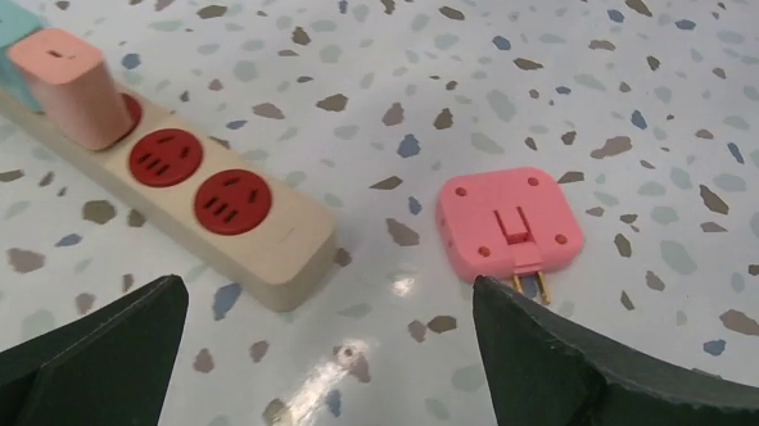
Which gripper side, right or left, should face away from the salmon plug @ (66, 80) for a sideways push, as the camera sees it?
Right

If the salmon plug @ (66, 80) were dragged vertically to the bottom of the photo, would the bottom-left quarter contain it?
Yes

